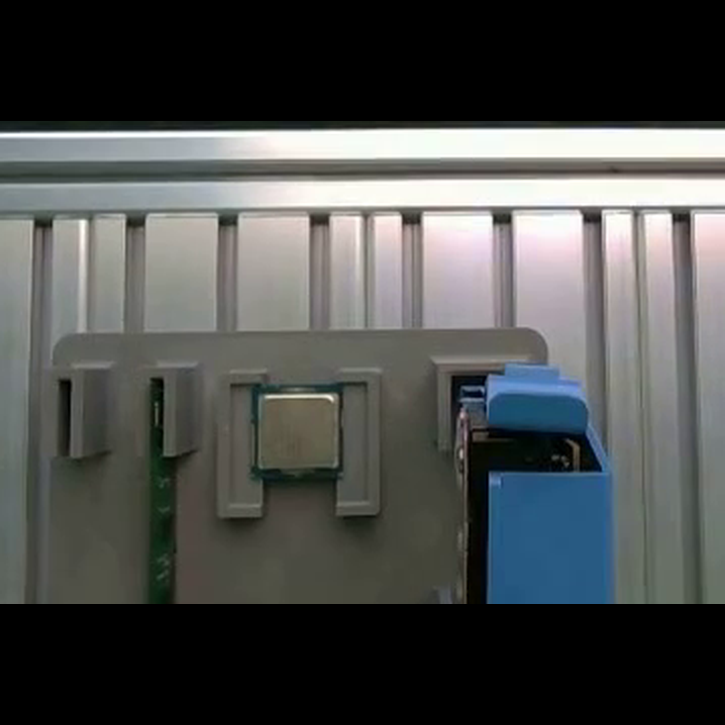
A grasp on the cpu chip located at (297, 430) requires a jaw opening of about 1.3 inches.
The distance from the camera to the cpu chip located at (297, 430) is 12.5 inches.
